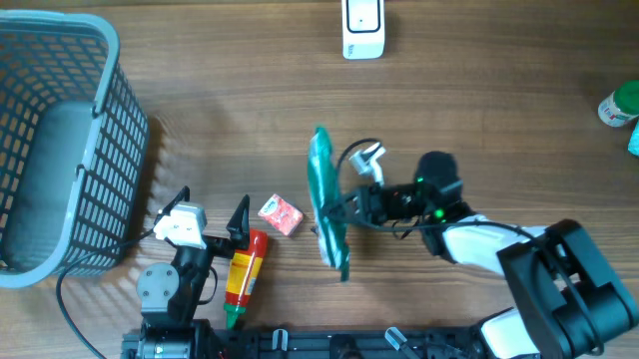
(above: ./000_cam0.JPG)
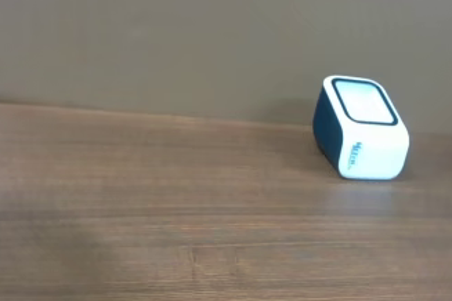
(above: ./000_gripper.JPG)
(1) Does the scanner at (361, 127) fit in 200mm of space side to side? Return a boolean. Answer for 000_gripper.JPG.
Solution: true
